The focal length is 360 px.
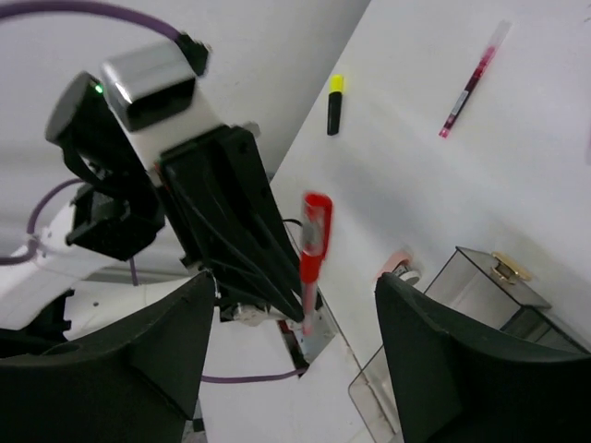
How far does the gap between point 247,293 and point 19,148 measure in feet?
2.108

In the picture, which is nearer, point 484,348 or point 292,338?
point 484,348

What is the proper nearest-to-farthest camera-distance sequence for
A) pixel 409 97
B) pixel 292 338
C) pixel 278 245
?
1. pixel 278 245
2. pixel 409 97
3. pixel 292 338

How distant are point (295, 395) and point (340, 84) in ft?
1.773

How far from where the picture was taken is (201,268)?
0.268m

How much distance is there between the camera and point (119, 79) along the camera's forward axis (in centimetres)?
17.7

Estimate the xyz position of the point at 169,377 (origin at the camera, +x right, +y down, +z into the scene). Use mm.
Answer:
(-34, 39, 94)

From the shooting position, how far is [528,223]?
361 mm

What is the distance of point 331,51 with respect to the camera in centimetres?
73.5

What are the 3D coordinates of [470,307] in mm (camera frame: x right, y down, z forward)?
(184, 89, 395)

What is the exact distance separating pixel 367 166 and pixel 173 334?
0.496m

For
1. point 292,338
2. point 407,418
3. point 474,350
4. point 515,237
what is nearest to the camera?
point 474,350

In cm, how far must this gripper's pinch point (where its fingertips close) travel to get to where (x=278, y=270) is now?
8.5

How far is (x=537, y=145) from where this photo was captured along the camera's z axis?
365 millimetres

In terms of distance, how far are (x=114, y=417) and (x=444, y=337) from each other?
2.72 inches

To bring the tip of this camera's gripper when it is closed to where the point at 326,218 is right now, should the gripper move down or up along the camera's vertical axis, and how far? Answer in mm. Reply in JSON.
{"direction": "up", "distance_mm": 25}

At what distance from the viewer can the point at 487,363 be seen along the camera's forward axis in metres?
0.062

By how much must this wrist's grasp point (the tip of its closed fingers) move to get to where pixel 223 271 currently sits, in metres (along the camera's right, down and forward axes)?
(-0.053, 0.011, 0.109)

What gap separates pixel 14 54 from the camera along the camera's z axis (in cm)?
55.6

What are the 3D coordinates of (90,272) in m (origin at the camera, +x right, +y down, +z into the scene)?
(-0.218, 0.048, 0.373)

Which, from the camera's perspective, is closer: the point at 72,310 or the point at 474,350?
the point at 474,350

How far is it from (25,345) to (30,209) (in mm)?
427

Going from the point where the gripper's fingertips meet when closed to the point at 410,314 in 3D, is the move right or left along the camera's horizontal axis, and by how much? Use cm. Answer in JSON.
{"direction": "right", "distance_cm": 3.3}

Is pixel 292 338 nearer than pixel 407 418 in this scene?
No

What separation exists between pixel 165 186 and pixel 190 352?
0.140 metres

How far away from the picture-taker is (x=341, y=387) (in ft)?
1.724

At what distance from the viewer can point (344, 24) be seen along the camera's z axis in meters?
0.708
